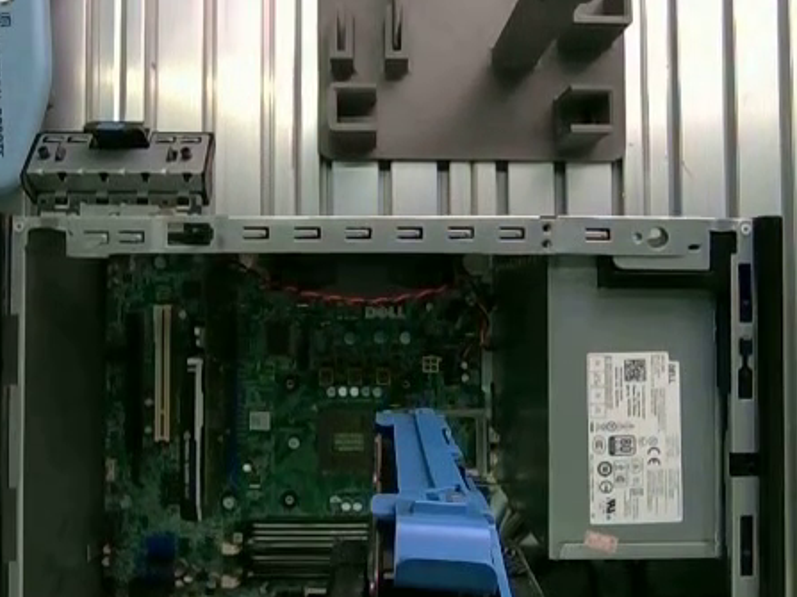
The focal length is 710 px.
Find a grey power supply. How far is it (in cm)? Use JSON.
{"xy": [635, 417], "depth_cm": 32.0}
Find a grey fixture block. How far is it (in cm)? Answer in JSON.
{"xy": [475, 8], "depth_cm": 47.4}
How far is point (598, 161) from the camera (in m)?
0.47
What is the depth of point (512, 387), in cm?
40.3
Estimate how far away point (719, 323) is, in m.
0.32
